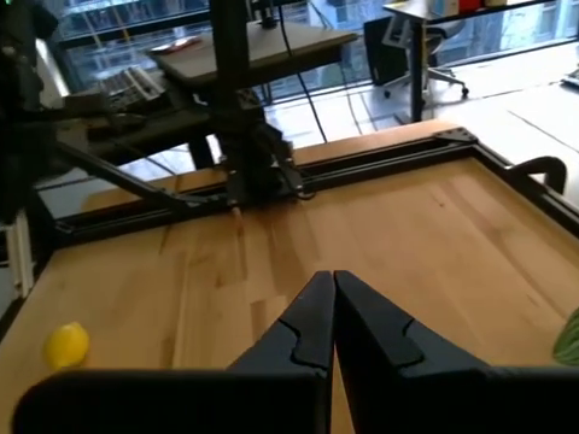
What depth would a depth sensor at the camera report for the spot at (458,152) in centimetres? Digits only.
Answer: 66.9
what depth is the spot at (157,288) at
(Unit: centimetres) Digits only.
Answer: 52.5
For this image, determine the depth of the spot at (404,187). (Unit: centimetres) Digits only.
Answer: 62.6
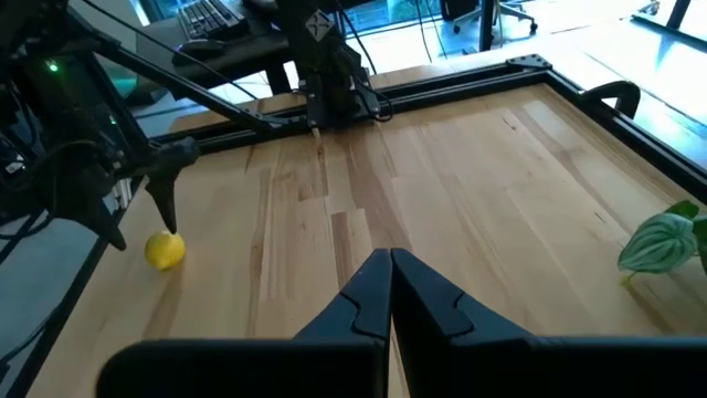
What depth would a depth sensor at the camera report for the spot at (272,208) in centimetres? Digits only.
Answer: 49.7
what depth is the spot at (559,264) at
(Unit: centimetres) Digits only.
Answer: 36.0
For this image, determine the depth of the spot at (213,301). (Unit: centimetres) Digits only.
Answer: 39.3
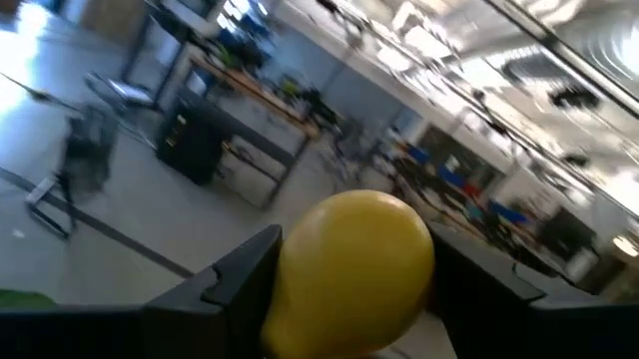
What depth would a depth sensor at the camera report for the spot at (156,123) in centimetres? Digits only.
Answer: 331.8
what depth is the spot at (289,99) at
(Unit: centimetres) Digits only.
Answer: 327.4
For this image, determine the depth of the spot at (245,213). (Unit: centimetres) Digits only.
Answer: 286.2
